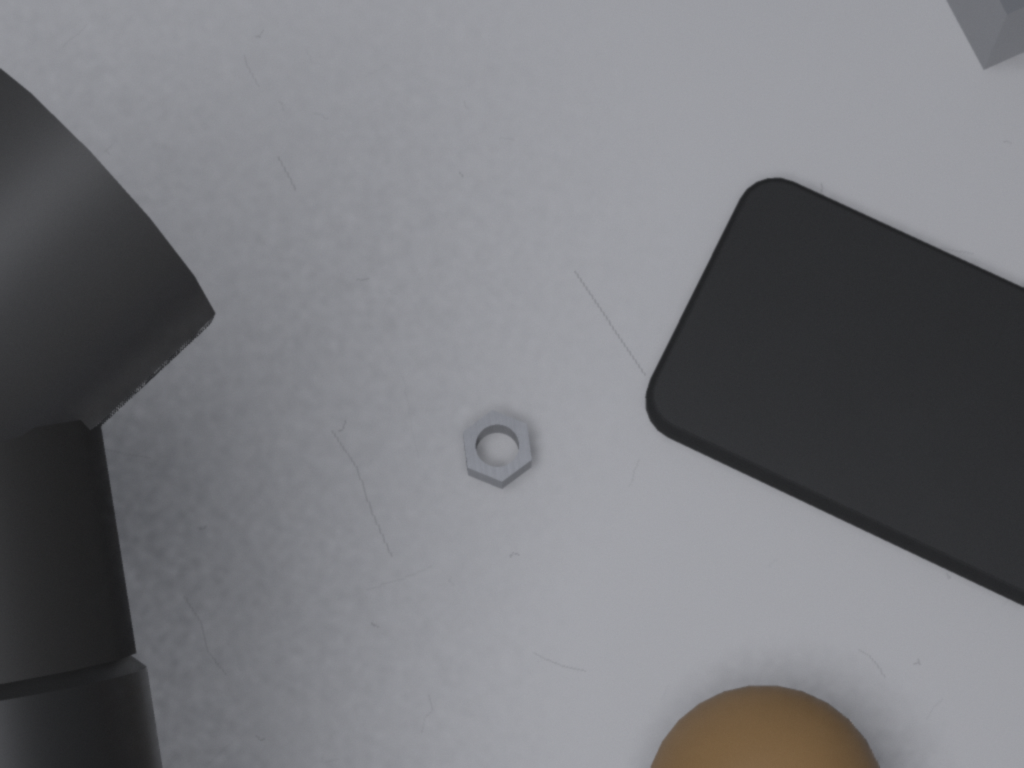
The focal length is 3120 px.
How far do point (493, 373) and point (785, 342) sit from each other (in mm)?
74

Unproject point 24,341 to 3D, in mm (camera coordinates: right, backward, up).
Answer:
(-91, -581, 8)

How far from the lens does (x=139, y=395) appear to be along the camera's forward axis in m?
0.787

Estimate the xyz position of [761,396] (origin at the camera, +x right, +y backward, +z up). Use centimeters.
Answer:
(6.2, -77.9, -0.3)

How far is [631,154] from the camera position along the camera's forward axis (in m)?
0.804

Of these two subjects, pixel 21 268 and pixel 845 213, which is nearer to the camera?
pixel 21 268

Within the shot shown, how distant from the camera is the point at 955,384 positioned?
0.780 m

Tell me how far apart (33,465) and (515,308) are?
22.6cm

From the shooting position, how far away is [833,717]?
0.722m

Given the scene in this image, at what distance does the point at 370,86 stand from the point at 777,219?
0.365ft

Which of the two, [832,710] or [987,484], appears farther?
[987,484]

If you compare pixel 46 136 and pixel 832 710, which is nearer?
pixel 46 136

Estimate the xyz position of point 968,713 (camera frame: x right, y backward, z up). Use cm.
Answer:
(11.2, -76.7, -8.1)

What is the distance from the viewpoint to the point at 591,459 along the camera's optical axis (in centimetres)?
78.3

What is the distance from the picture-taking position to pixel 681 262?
79.7 centimetres

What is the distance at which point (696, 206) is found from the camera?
801mm

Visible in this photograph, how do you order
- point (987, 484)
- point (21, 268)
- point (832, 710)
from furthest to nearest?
point (987, 484) → point (832, 710) → point (21, 268)

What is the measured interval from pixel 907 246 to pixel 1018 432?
5.5 cm

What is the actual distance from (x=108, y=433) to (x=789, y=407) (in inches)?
6.72

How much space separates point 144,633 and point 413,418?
0.282ft

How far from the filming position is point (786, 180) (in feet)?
2.608

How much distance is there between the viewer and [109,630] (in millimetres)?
599

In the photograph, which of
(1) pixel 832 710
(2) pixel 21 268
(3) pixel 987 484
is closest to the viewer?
(2) pixel 21 268
